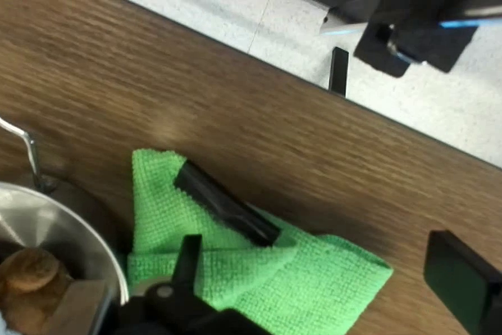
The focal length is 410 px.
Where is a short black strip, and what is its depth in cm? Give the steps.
Location: (227, 205)
Endpoints: (178, 171), (273, 244)
Span in the image = sqrt((273 - 178)^2 + (244 - 171)^2) = 120 px
Physical span ≈ 5.1 cm
Depth = focal length * physical span / span in the image = 410 * 5.1 / 120 = 17.4 cm
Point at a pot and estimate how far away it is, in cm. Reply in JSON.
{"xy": [70, 234], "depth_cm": 18.4}
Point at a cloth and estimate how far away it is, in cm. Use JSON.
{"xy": [320, 281], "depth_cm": 18.8}
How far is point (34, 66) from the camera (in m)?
0.16
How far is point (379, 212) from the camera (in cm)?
18.6
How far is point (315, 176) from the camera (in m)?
0.18
